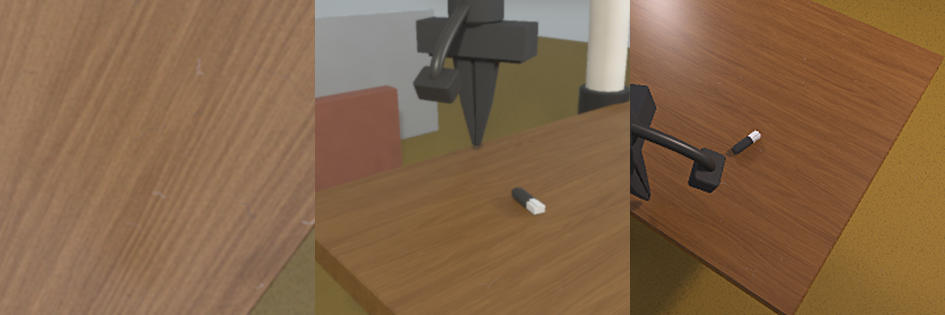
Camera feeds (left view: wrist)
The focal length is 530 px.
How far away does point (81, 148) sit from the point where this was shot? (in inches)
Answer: Estimated at 4.3 in.
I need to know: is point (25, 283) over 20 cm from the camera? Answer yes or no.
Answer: No.
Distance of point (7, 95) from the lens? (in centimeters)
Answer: About 10.2 cm from the camera.
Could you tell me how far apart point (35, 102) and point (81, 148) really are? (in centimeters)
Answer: Roughly 1.3 cm in a straight line.
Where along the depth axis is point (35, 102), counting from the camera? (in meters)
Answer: Maybe 0.103 m.
